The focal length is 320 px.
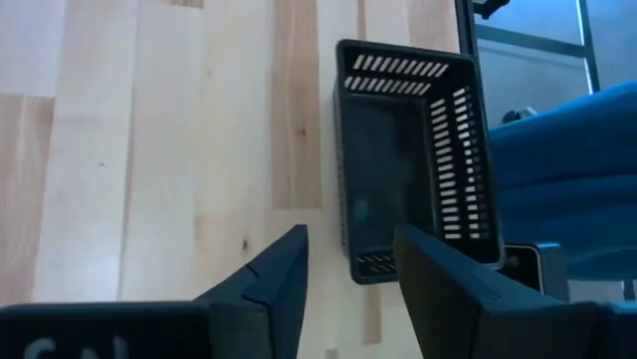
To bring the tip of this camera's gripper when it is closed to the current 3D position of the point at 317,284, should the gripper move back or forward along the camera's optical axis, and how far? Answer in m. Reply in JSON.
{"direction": "forward", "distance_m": 0.126}

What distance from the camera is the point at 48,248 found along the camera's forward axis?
0.638 feet

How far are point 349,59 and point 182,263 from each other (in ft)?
0.593

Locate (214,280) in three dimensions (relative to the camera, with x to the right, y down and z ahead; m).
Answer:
(-0.073, 0.066, 0.217)

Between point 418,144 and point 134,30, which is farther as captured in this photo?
point 418,144

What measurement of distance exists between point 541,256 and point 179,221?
0.258 meters

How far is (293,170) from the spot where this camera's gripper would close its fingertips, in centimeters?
14.3

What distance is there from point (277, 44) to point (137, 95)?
0.366ft

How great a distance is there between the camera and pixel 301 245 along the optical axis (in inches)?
3.44

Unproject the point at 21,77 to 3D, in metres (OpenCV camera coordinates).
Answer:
(-0.194, -0.068, 0.206)

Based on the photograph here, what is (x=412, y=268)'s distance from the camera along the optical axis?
89 mm

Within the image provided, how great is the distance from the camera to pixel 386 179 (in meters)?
0.265

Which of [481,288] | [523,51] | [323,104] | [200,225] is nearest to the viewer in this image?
[481,288]

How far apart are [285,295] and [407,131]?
235 millimetres

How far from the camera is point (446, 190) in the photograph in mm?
265

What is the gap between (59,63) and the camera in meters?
0.213

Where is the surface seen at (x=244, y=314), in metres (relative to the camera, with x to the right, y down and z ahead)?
(-0.011, 0.019, 0.045)

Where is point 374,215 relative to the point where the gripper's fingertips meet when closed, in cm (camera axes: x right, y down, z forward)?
(3.2, 0.7, 14.6)

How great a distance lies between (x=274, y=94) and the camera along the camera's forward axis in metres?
0.252

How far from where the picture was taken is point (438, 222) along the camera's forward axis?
0.880ft

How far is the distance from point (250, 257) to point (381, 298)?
0.346ft

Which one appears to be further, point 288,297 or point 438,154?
point 438,154

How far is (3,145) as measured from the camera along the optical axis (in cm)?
19.7

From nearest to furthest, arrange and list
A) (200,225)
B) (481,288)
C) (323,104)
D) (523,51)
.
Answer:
1. (481,288)
2. (200,225)
3. (323,104)
4. (523,51)

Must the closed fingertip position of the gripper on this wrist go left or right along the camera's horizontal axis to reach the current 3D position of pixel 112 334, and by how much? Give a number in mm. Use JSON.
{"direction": "left", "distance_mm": 34}

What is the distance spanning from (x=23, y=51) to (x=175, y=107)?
0.098 meters

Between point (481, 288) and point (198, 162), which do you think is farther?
point (198, 162)
